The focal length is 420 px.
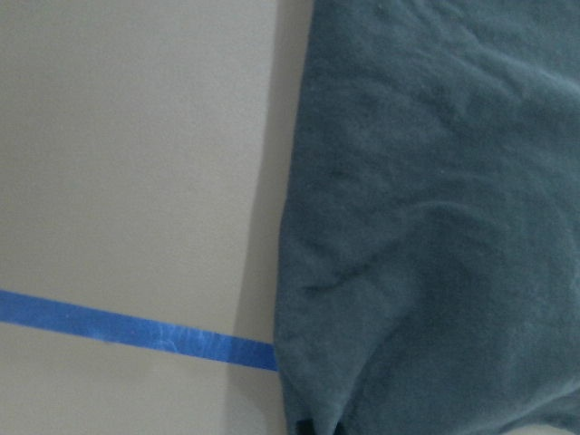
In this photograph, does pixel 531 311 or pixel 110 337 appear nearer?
pixel 110 337

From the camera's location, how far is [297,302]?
0.16 m

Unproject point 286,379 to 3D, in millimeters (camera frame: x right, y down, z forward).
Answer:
(-1, 59, 156)

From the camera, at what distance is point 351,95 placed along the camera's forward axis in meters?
0.17

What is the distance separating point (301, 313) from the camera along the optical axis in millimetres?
161

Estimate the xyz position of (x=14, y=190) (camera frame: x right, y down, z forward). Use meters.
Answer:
(-0.090, -0.010, 0.137)

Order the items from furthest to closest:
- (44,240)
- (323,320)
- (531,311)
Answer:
(531,311) → (323,320) → (44,240)

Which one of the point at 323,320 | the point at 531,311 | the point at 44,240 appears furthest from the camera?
the point at 531,311

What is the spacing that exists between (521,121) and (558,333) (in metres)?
0.10

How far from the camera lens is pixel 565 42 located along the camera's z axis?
8.12 inches

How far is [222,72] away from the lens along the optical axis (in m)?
0.16

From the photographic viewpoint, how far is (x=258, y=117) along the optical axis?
0.536ft

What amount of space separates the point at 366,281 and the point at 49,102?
0.432ft

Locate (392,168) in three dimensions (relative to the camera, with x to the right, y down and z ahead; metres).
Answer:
(0.043, -0.022, 0.177)

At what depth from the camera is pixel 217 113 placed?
158mm

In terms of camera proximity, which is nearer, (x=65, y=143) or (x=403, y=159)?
(x=65, y=143)

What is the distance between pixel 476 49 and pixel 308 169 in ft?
0.32

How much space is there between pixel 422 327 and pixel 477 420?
4.6 centimetres

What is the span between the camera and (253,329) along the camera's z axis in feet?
0.54

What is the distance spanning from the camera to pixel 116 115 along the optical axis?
14.7 cm

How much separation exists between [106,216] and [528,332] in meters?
0.18

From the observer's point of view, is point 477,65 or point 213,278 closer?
point 213,278
